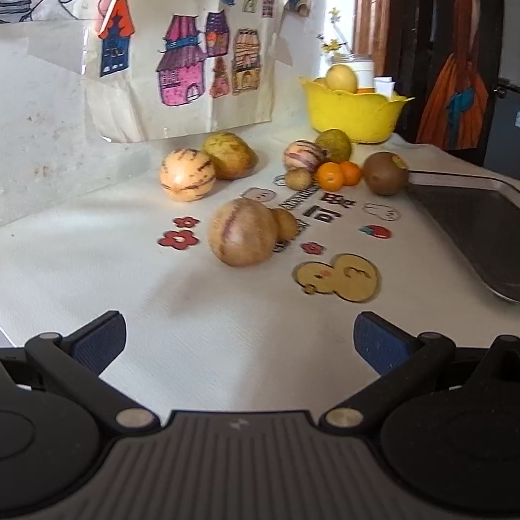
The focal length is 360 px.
Would the test x < width / 2 evaluate to true for the kiwi?
(A) no
(B) yes
A
With the camera turned upside down around its lens axis, which side of the pear-like fruit seen at [229, 154] would the kiwi be on, right or left?
(A) left
(B) right
A
